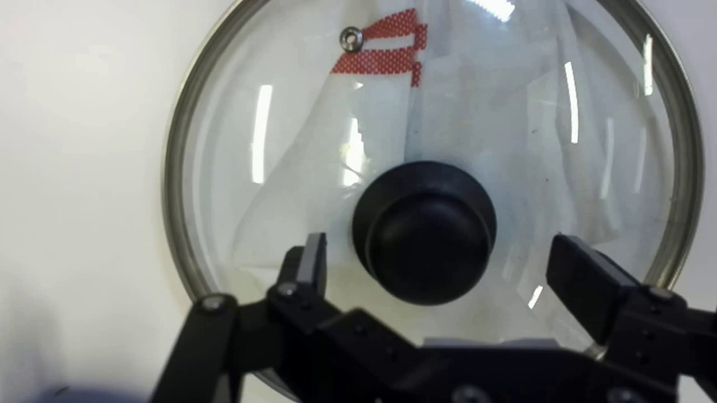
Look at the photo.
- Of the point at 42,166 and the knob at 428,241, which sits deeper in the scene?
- The point at 42,166.
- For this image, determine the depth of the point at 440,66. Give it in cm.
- Approx. 18.8 cm.
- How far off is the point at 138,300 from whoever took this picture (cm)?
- Approx. 24.6 cm.
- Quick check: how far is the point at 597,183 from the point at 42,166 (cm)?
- Approx. 29.4 cm.
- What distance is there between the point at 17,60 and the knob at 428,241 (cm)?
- Approx. 23.2 cm.
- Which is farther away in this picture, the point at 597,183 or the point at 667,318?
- The point at 597,183.
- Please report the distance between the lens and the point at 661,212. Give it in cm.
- Approx. 19.7 cm.
